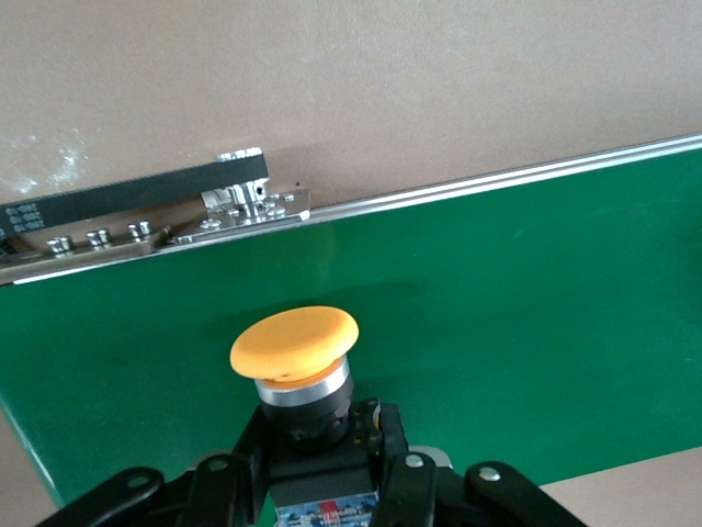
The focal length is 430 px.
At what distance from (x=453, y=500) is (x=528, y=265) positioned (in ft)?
0.314

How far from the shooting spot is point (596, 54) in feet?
0.705

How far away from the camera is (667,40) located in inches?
8.57

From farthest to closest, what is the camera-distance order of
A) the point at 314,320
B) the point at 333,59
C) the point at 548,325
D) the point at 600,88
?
1. the point at 600,88
2. the point at 333,59
3. the point at 548,325
4. the point at 314,320

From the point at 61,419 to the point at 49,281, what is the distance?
0.059m

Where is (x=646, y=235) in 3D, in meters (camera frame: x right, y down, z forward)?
(0.118, -0.013, 0.170)

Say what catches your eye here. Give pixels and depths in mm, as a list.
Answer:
- orange-yellow button [294, 343]: 120 mm

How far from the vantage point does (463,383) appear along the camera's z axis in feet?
0.592

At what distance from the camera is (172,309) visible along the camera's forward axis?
15.7 centimetres

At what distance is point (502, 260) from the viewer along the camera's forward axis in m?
0.166

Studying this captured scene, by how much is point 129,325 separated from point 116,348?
11 mm

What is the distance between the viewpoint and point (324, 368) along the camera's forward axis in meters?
0.122

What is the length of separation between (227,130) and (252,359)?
5.14 inches

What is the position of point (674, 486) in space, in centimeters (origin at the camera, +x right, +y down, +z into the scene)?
(24.6, 16.8, 32.5)

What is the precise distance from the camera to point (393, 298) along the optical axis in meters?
0.165

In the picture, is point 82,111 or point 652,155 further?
point 82,111

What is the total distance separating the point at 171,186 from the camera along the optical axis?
0.168m

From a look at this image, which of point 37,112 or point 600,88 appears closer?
point 37,112
